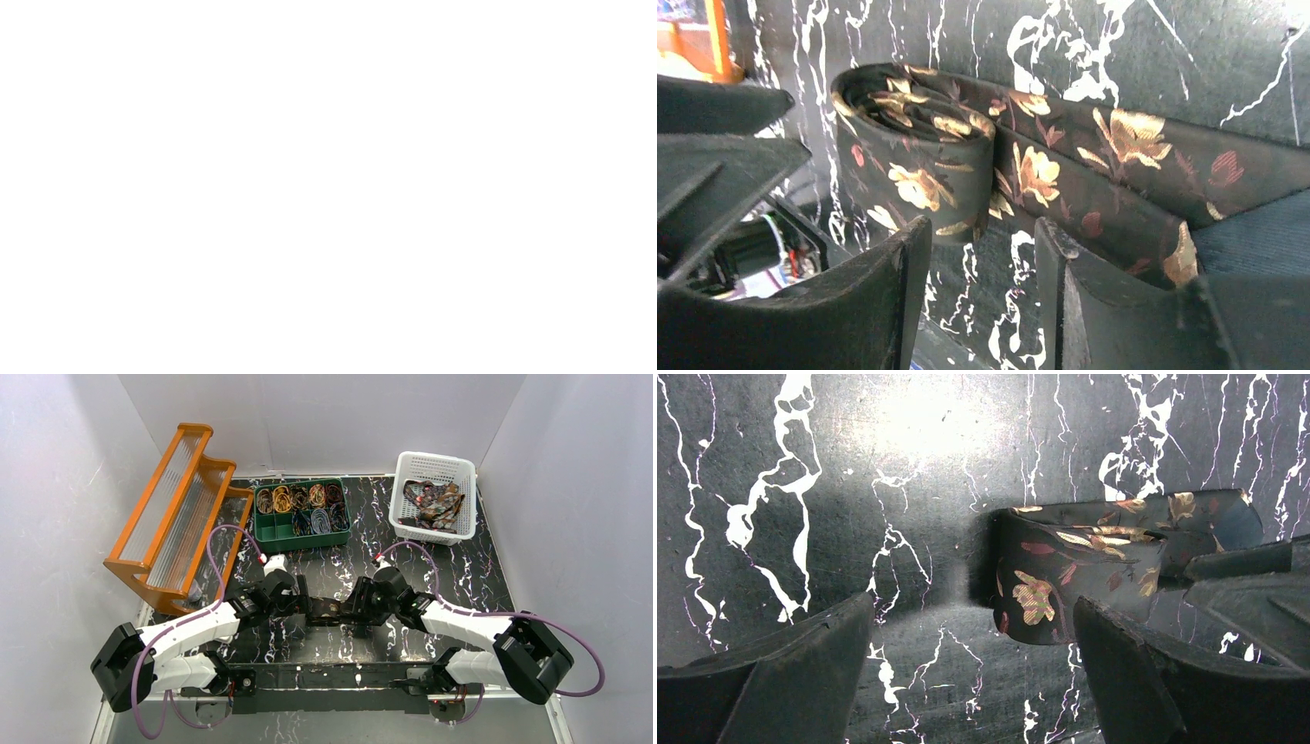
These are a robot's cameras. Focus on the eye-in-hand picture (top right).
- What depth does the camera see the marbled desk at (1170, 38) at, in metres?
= 0.127
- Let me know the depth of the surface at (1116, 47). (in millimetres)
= 141
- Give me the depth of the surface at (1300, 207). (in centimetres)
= 11.1
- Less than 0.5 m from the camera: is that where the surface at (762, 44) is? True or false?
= True.
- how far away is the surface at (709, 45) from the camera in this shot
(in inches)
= 16.4
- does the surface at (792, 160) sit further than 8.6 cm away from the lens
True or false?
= True.
